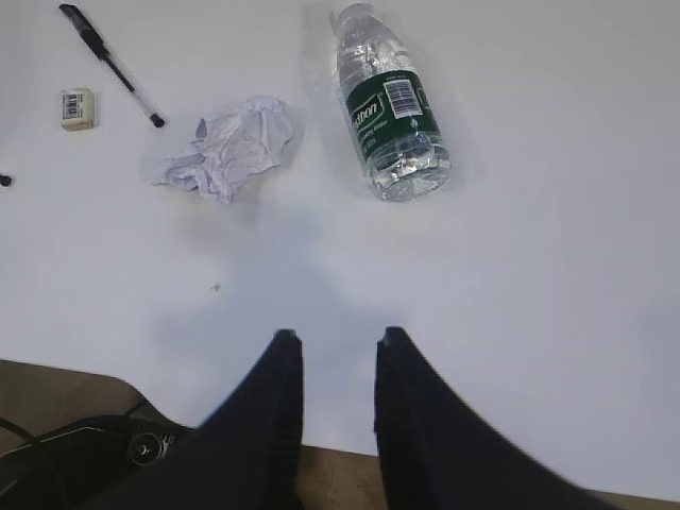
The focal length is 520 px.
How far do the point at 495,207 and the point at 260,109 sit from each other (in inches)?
7.86

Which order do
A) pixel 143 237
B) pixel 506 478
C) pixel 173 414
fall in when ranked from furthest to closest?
pixel 143 237 > pixel 173 414 > pixel 506 478

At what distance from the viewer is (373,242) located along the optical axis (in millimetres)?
407

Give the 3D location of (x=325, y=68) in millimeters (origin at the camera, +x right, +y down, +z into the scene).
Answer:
(-15, -146, 456)

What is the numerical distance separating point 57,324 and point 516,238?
35.0cm

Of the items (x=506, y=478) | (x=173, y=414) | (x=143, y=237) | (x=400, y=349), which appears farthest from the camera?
(x=143, y=237)

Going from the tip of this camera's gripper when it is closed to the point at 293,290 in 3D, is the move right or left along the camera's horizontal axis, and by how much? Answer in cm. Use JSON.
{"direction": "left", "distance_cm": 3.6}

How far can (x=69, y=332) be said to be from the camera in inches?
14.93

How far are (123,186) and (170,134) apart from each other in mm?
57

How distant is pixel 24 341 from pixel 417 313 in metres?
0.28

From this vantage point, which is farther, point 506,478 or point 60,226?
point 60,226

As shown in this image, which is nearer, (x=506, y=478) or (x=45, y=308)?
(x=506, y=478)

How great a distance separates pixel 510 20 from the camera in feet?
1.56

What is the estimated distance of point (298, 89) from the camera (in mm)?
449

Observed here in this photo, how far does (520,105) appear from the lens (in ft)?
1.47

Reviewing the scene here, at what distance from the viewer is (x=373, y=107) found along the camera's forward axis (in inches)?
15.09

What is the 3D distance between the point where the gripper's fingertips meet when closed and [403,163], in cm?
26.6

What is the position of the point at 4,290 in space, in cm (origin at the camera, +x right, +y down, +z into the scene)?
(-24.9, 4.1, 38.7)

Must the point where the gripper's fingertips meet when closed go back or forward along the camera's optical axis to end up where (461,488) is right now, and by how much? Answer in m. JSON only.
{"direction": "back", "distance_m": 0.059}

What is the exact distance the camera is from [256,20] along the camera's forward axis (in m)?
0.47

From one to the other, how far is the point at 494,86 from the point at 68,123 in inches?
13.96

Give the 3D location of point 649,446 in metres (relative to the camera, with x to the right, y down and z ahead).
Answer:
(0.213, 0.147, 0.365)

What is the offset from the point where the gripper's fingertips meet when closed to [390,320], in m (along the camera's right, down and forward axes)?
(0.037, 0.038, 0.267)

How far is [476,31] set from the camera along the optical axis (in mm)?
473

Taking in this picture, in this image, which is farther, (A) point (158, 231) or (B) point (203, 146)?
(A) point (158, 231)

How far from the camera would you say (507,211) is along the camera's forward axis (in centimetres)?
41.8

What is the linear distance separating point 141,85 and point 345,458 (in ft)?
1.12
